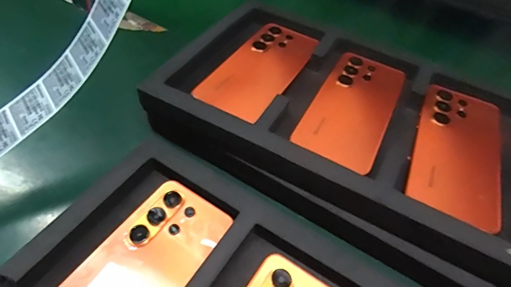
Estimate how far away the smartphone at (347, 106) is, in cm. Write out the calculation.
Edge pixels: (374, 60), (327, 159)
Actual size across the view ≈ 11.3 cm
Size in the image = √((374 − 327)² + (159 − 60)²) = 110 px
Focal length ≈ 350 px
Distance = focal length × actual size ÷ size in the image = 350 × 11.3 ÷ 110 = 36.0 cm
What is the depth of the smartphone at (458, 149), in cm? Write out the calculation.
Edge pixels: (431, 84), (498, 233)
Actual size across the view ≈ 15.6 cm
Size in the image = √((498 − 431)² + (233 − 84)²) = 163 px
Distance = focal length × actual size ÷ size in the image = 350 × 15.6 ÷ 163 = 33.5 cm
